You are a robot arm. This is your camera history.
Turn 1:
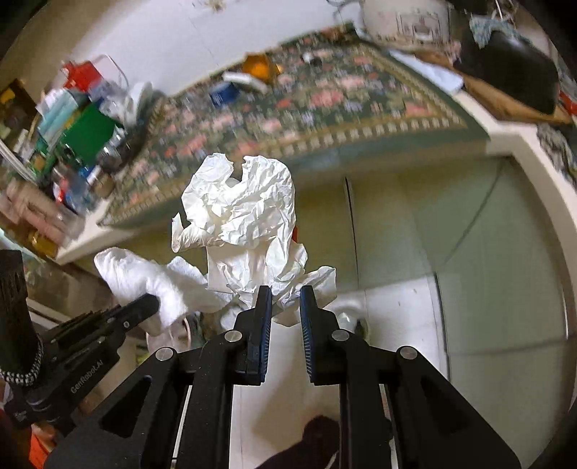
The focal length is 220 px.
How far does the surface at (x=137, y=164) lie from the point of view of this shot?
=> 19 inches
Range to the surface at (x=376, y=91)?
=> 11 inches
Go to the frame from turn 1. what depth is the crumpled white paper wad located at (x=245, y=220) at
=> 4 inches
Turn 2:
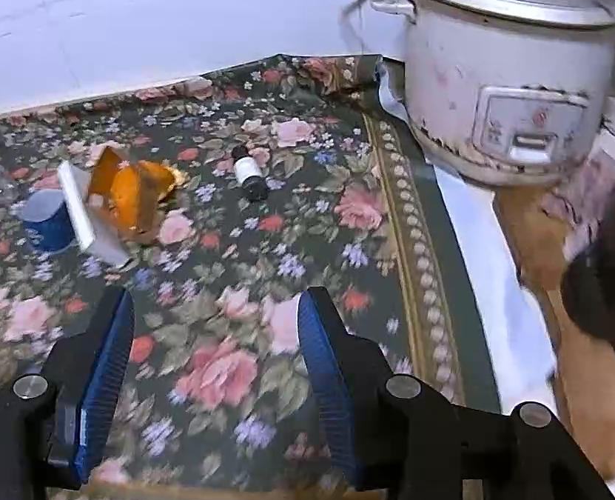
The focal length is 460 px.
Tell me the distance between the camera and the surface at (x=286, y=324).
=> 15 inches
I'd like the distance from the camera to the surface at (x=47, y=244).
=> 17 inches
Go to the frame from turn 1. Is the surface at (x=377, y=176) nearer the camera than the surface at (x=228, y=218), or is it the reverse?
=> The surface at (x=228, y=218)
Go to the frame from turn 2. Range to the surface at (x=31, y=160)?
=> 22 inches
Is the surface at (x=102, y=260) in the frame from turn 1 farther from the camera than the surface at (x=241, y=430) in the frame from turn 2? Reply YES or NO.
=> NO
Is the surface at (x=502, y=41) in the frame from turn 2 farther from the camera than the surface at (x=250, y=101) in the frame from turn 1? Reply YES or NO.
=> NO
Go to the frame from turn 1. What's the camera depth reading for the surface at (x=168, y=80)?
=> 22 inches
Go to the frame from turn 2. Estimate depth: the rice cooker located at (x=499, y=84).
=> 14 inches
